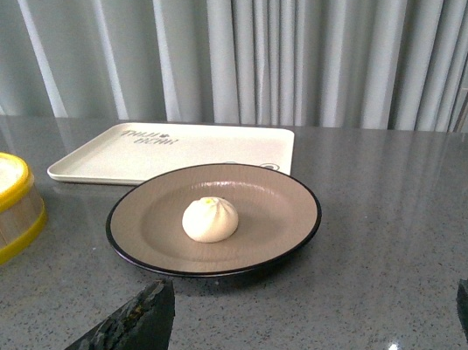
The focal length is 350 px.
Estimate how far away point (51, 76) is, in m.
0.744
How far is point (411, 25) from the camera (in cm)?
68.9
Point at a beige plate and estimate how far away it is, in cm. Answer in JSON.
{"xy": [278, 210], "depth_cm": 40.1}
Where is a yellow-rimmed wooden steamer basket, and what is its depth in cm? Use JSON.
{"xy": [22, 206], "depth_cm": 37.5}
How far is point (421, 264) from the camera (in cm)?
37.1
